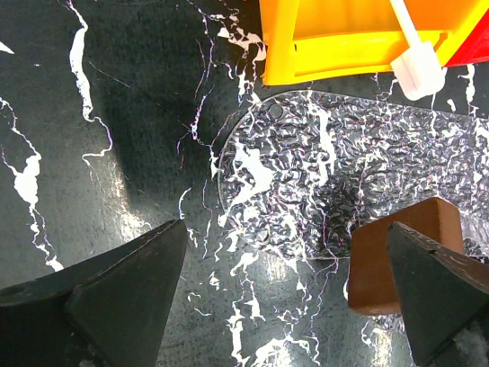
In the photo, the yellow bin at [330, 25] is found to the right of the gripper.
Relative to the camera, the yellow bin sits at a depth of 22.3cm.
